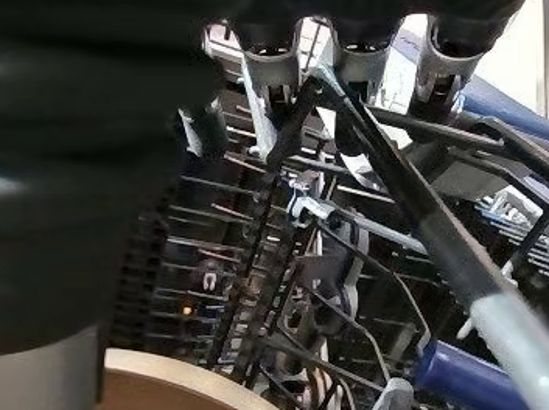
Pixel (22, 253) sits 6 centimeters from the camera.
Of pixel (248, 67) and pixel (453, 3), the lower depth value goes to pixel (453, 3).
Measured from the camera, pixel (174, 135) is 6 centimeters away.
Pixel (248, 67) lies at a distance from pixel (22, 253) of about 11 centimeters.
